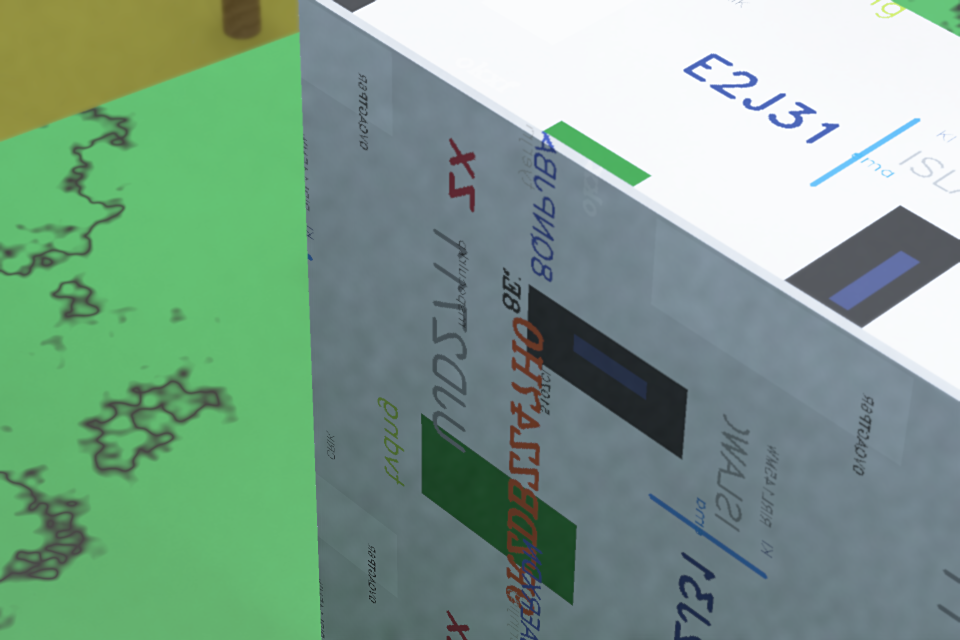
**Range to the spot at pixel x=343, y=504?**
around 42.9 centimeters

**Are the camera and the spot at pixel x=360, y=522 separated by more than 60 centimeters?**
no

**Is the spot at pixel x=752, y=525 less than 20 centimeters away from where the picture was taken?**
no

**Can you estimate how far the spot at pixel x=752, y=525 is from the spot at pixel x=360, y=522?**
around 9.2 centimeters

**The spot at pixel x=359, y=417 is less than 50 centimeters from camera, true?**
yes

